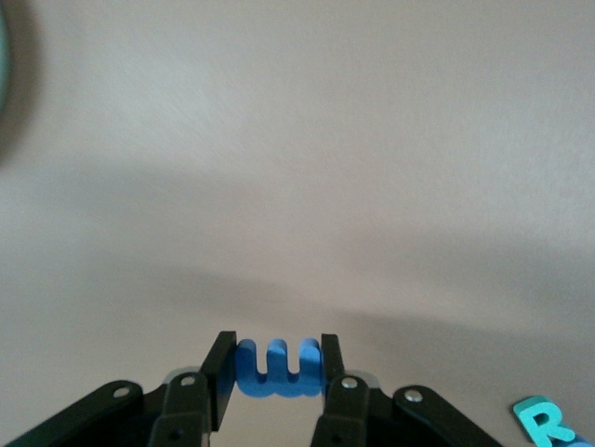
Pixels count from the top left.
(1) What is the distance between the camera and point (206, 33)? A rough figure will do.
Solution: 0.24 m
(2) Taking depth into account, what's the distance between the blue lowercase letter near (279, 369) and point (517, 217)? A rough figure will do.
Solution: 0.18 m
(3) How far is point (79, 16) from me, looking through this camera? A rough figure will do.
Solution: 0.25 m
(4) Determine the additional camera distance of point (23, 366) over point (517, 217). A rough figure will do.
Solution: 0.06 m
